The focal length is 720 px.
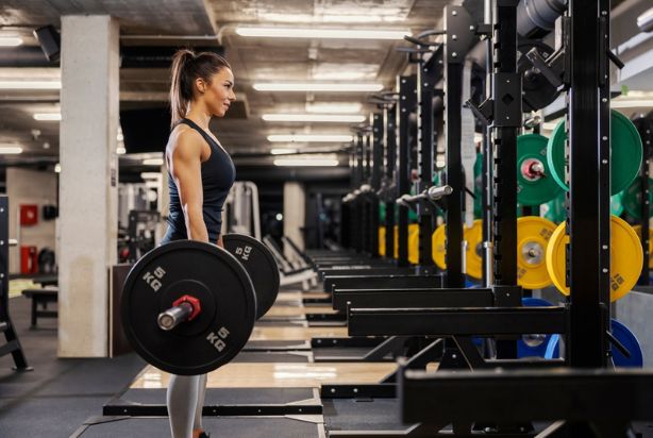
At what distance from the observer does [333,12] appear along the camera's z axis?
5273 mm

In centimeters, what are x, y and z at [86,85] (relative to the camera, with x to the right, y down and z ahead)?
(-155, -86, 465)

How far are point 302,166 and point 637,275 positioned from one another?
1204 cm

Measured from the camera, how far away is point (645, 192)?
4480mm

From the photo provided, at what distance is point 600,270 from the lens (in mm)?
2311

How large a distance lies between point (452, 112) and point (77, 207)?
251cm

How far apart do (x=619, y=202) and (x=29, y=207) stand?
522 inches

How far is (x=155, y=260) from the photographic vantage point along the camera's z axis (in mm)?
1922

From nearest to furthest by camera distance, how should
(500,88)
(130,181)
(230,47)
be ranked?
(500,88), (230,47), (130,181)

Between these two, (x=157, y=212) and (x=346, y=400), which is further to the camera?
(x=157, y=212)

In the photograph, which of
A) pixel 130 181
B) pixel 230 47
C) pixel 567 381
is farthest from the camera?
pixel 130 181

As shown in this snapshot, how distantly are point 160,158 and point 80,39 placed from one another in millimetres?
6618

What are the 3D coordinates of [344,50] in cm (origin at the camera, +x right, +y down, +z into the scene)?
(16, -150, 641)

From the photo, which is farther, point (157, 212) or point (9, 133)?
point (9, 133)

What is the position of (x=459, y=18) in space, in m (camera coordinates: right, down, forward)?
(0.66, -0.99, 3.54)

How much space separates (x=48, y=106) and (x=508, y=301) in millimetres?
7386

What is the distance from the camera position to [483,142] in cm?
436

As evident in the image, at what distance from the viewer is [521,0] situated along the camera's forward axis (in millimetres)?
3600

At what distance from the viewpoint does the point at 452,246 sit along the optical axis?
358 cm

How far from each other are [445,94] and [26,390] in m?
2.64

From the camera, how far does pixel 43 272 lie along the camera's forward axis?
14.7 metres

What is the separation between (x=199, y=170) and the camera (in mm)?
2092

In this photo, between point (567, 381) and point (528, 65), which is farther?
point (528, 65)
